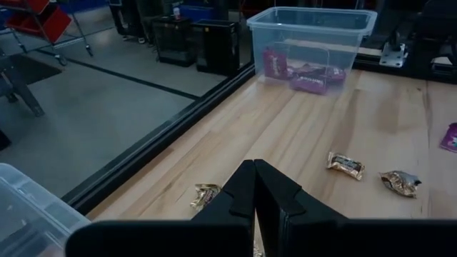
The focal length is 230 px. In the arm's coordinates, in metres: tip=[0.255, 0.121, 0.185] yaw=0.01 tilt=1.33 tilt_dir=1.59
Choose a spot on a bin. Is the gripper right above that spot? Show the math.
Bin: at (307, 38)
Where the gripper would land: below the picture
Offset right in the picture ≈ 0.144 m
Offset up in the picture ≈ 0.411 m
Picture right, in the arm's axes = (cos(yaw), sin(yaw)) = (cos(0.01), sin(0.01)) = (1.000, 0.010)
Picture up, in the arm's axes = (-sin(yaw), cos(yaw)) = (-0.010, 1.000)
Move = offset right · picture right + offset up · picture up = 0.144 · (1.000, 0.010) + 0.411 · (-0.010, 1.000) = (0.140, 0.412) m
Goal = tip + move = (0.255, 0.121) + (0.140, 0.412) = (0.395, 0.533) m
Distance to move = √(0.140² + 0.412²) = 0.435 m
Lined up (within 0.02 m)? 0.435 ≥ 0.02, so no
